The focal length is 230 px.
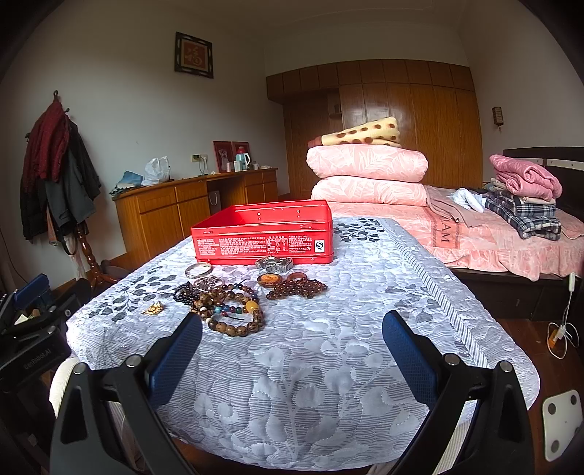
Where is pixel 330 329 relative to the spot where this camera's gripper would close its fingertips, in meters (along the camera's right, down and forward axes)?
(0.037, 0.041, 0.077)

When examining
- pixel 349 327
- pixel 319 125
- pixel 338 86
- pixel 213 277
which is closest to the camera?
pixel 349 327

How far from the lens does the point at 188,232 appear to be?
6.058ft

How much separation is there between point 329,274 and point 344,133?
1.064 m

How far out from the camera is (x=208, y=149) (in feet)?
8.172

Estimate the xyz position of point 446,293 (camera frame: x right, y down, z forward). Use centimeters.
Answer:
(19.1, 5.5, 22.6)

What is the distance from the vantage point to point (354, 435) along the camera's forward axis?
0.349 feet

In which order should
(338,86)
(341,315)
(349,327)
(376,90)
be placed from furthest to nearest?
(338,86) → (376,90) → (341,315) → (349,327)

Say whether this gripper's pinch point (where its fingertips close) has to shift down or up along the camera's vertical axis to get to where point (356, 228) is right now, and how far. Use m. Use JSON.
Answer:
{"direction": "up", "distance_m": 0.086}

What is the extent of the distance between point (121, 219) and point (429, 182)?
4.003 m

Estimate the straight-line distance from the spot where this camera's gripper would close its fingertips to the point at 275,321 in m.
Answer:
0.108

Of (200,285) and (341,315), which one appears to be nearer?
(341,315)

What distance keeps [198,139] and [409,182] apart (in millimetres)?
2390

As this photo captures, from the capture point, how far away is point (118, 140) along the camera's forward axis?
1407 mm

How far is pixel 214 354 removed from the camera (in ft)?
0.583

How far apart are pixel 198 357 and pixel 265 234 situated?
0.219m

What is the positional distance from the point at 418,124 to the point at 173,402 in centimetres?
387.5

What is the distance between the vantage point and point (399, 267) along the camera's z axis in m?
0.314

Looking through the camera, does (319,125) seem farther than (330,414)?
Yes

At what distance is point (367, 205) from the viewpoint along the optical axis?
42.33 inches

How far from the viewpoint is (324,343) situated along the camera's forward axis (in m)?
0.186

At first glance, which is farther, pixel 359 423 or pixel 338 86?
pixel 338 86

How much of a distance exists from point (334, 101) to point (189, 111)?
246.5cm

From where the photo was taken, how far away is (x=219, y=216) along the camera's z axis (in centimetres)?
49.0

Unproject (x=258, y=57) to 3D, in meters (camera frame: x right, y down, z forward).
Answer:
(-0.614, -3.564, 2.998)

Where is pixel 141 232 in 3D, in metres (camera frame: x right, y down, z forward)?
(-1.157, -0.130, 1.436)

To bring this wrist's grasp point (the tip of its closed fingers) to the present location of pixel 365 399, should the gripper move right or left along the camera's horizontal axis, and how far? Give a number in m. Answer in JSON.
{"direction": "right", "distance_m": 0.051}
